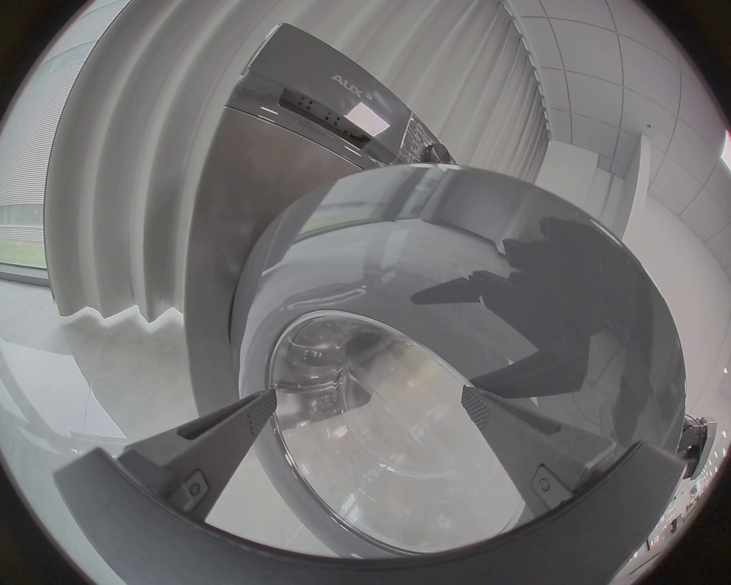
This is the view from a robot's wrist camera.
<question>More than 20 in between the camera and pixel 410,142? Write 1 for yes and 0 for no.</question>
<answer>0</answer>
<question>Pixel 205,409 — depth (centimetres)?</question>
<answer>The depth of pixel 205,409 is 30.8 cm.</answer>
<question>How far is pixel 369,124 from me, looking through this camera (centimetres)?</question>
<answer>Along the camera's viewing axis, pixel 369,124 is 20.0 cm out.</answer>
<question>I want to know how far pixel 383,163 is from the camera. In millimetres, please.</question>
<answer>The camera sees pixel 383,163 at a depth of 246 mm.</answer>
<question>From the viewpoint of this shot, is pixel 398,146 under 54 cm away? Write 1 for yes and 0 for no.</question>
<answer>1</answer>
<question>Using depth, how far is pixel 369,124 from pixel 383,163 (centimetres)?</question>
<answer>The vector from pixel 369,124 to pixel 383,163 has a length of 5.7 cm.</answer>
